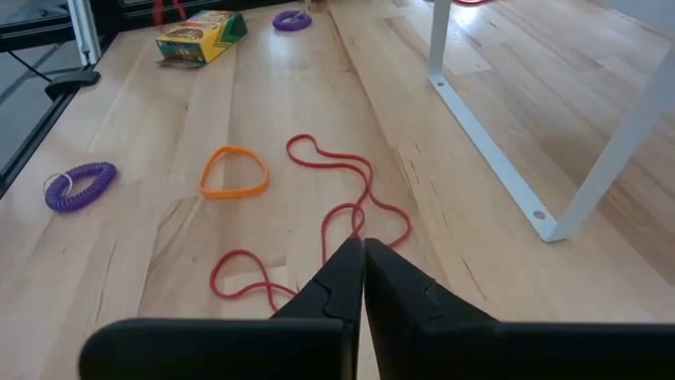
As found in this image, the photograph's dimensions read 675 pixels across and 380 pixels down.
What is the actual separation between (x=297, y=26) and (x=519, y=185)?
1.213 ft

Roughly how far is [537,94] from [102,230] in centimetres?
38.1

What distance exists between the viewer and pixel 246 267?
216mm

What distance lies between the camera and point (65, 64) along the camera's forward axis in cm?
47.7

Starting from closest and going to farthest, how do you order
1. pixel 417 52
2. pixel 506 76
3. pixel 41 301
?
pixel 41 301 → pixel 506 76 → pixel 417 52

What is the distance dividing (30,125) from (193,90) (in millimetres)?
180

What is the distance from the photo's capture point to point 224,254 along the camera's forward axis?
22.5cm

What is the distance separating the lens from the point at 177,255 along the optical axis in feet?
0.751

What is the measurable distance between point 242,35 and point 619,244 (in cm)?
47.4

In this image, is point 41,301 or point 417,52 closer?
point 41,301

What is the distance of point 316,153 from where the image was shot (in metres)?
0.286

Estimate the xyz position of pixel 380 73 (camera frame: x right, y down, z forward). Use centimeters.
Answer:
(4.9, -12.8, 36.5)

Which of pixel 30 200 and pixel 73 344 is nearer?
pixel 73 344

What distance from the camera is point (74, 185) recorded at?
28.9 centimetres

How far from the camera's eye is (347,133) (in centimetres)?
29.9

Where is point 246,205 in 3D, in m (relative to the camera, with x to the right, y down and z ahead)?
(-0.065, 0.009, 0.254)

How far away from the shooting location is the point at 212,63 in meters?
0.425

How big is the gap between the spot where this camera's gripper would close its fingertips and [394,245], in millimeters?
111

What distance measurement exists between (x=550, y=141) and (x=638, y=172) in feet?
0.192

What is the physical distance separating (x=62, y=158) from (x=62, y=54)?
0.296 metres

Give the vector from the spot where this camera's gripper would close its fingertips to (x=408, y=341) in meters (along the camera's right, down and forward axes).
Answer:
(0.003, 0.008, -0.048)

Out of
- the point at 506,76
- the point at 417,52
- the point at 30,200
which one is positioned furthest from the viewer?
the point at 417,52

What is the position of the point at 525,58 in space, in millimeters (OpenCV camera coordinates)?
(201, -141, 356)

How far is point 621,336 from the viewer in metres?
0.034

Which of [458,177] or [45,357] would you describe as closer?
[45,357]

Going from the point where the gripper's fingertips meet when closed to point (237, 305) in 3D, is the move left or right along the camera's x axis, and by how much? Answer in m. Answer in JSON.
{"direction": "left", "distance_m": 0.067}

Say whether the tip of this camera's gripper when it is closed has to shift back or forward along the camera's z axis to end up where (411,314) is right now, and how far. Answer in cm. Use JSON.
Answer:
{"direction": "back", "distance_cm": 4.8}
